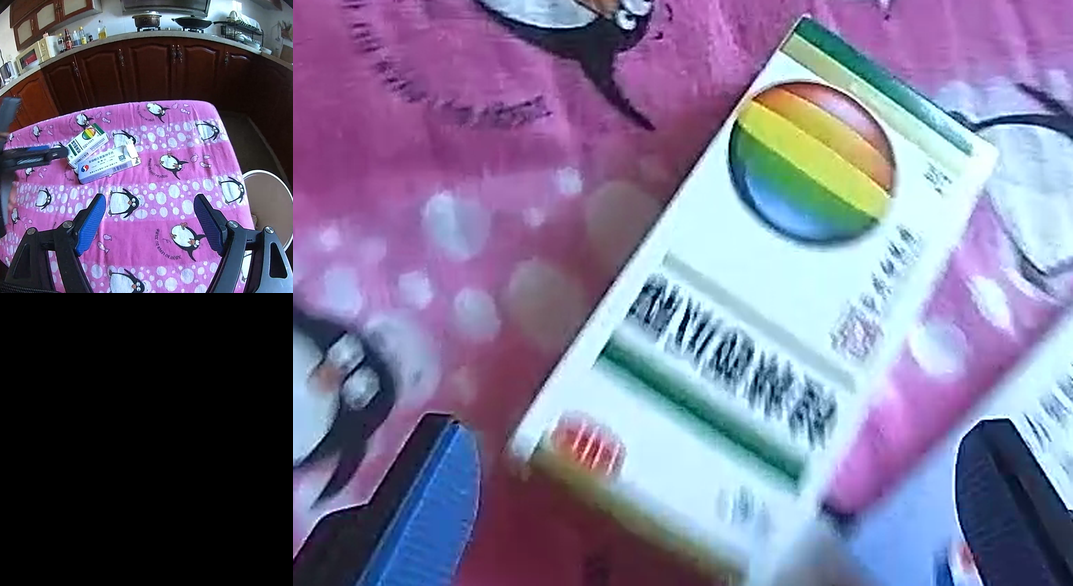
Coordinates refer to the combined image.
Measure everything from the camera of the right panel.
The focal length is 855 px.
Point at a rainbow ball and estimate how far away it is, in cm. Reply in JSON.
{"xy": [814, 161], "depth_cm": 16.1}
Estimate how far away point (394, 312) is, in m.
0.17
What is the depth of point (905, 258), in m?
0.16
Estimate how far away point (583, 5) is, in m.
0.18
